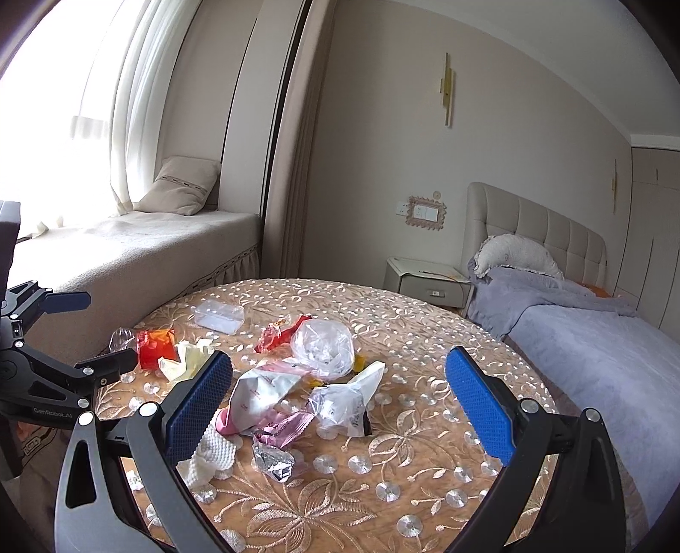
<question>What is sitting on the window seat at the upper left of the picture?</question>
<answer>It is a greyish-beige cushion.</answer>
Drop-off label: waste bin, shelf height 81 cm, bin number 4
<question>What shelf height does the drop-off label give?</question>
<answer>81 cm</answer>
<question>Would you say the white packet at pixel (263, 391) lies more than 400 mm from where the camera is? (yes/no)</question>
<answer>no</answer>
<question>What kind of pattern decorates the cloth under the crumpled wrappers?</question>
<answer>Embroidered flowers and leaves</answer>
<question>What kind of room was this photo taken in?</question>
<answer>It was taken in a bedroom.</answer>
<question>Report the point-to-point distance between the white packet at pixel (263, 391) and the foil scrap at pixel (274, 461). Answer in millimetres. Digits only.</question>
<answer>81</answer>
